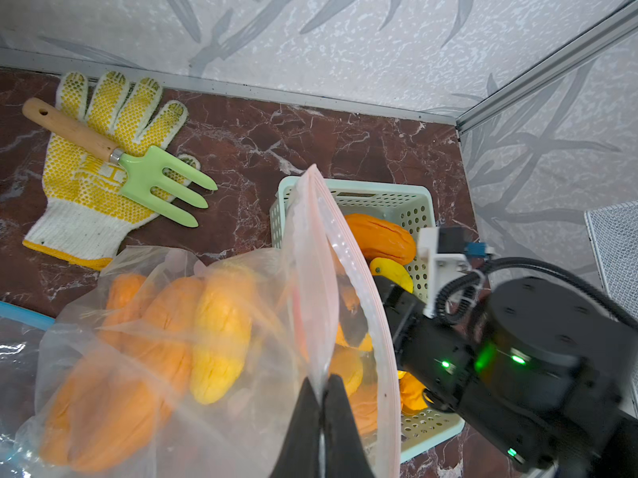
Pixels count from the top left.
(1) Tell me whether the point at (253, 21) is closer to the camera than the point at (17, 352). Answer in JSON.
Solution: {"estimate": false}
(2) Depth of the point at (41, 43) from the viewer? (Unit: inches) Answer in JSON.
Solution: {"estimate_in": 12.5}
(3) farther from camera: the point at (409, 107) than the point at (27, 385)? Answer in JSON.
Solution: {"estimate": true}
